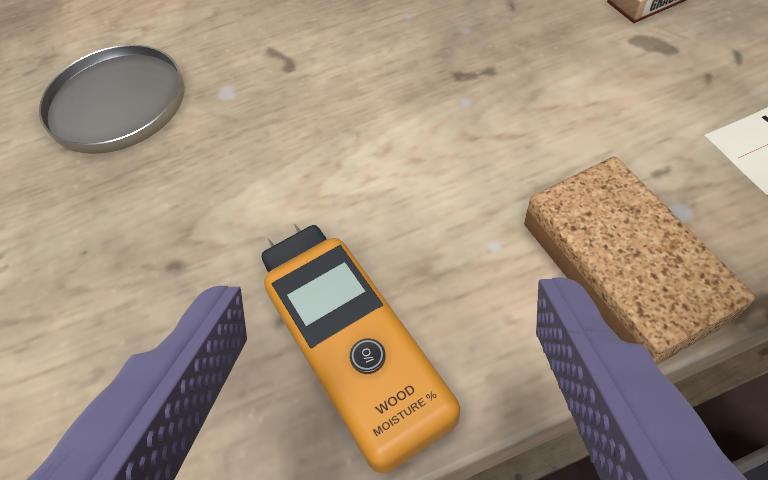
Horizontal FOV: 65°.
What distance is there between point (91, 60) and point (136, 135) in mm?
104

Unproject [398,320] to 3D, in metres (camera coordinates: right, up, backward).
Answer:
(0.008, -0.042, -0.313)

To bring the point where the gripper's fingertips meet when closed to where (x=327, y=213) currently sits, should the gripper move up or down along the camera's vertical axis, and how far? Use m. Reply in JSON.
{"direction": "up", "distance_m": 0.036}

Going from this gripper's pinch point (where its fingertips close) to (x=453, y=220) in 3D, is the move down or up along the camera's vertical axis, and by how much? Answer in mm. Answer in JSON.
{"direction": "up", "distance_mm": 32}

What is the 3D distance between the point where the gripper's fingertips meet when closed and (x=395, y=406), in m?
0.13

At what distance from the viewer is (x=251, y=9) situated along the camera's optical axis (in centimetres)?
50.8

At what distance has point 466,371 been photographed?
32.1 cm

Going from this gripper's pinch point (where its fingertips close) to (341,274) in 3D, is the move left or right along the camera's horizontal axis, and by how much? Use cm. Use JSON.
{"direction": "left", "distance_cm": 2.4}

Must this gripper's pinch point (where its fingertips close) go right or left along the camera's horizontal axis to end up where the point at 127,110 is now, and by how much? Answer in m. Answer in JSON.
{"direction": "left", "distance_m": 0.193}

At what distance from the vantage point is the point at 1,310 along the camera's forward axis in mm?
364

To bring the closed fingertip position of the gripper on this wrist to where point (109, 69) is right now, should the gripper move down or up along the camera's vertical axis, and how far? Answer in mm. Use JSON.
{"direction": "up", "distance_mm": 155}

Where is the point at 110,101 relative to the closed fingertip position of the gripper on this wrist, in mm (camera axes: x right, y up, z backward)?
(-209, 125, -290)

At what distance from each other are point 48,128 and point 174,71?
101mm

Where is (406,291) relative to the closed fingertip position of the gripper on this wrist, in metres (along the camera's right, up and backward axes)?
(0.012, -0.011, -0.183)

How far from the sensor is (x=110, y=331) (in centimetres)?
35.0

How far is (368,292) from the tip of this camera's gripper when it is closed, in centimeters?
15.2

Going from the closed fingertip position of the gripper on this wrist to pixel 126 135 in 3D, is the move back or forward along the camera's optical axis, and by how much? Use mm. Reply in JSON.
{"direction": "forward", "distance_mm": 256}

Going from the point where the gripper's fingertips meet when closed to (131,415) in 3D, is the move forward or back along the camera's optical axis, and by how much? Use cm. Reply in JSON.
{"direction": "back", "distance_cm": 5.9}

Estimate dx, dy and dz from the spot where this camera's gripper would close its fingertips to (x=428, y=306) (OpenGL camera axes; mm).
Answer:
(24, -19, -176)

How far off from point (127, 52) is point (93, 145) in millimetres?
105
